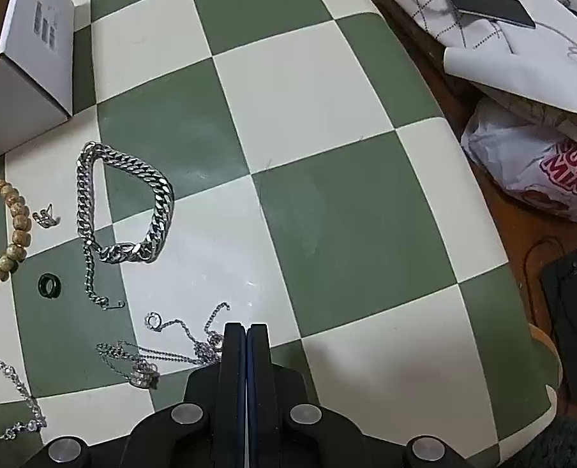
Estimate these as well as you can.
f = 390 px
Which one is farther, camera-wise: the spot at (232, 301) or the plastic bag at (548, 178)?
The plastic bag at (548, 178)

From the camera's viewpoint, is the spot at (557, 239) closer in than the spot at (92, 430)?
No

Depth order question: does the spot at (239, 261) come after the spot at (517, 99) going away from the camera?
No

